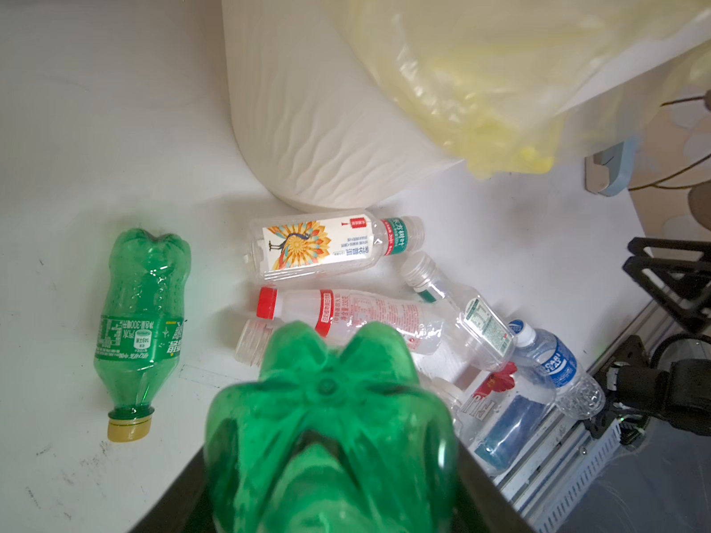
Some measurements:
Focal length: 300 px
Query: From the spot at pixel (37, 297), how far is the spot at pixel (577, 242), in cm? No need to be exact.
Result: 74 cm
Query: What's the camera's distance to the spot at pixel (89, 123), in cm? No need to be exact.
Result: 27 cm
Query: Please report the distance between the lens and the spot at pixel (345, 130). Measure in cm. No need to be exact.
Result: 17 cm
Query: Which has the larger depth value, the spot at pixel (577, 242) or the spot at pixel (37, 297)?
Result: the spot at pixel (577, 242)
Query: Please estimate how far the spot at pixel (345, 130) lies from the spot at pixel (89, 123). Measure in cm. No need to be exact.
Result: 27 cm
